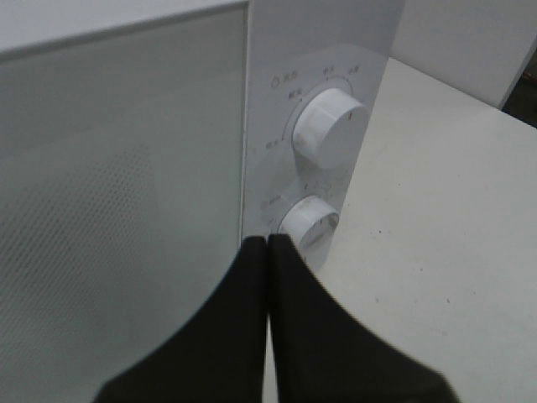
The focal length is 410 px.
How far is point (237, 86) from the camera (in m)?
0.153
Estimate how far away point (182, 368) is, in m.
0.060
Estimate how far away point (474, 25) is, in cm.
57.3
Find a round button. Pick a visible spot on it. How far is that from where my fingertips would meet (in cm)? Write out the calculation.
Where the fingertips would meet: pixel (266, 291), depth ≈ 12.1 cm
Round button: pixel (331, 126), depth ≈ 18.6 cm
Ahead = object depth - fingertip depth = 18.6 - 12.1 = 6.5 cm
Right of the fingertips ≈ 2.9 cm
Down from the fingertips ≈ -5.7 cm
Straight-line distance = √(ahead² + right² + down²) = √(6.5² + 2.9² + (-5.7)²) = 9.1 cm
